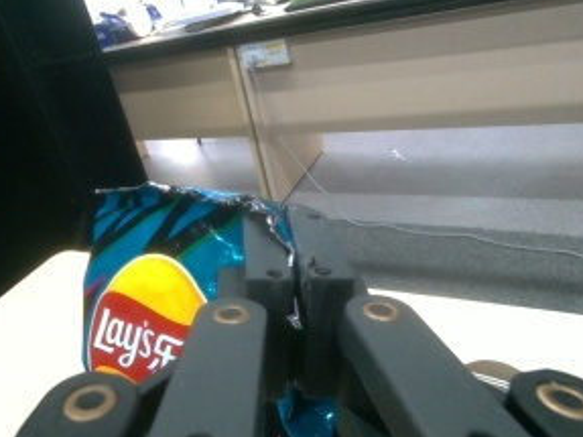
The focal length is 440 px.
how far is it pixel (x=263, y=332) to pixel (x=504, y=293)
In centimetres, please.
Around 140 centimetres, point to point.
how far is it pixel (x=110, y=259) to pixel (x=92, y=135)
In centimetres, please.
Around 130 centimetres, point to point.
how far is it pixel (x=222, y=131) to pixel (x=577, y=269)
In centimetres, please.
Around 124 centimetres, point to point.
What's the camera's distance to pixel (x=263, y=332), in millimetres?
I'd say 67 millimetres.
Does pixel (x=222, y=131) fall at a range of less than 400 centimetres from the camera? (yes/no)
yes
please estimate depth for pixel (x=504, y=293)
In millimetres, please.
Estimated at 1314 millimetres.
